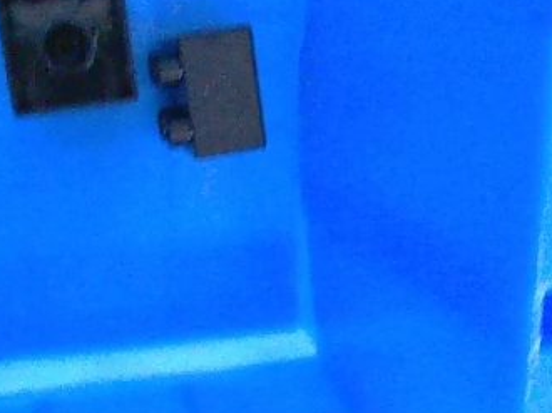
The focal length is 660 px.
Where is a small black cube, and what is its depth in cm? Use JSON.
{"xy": [64, 29], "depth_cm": 16.5}
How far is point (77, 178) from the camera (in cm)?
19.4
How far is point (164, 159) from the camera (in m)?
0.198
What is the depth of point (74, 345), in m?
0.204
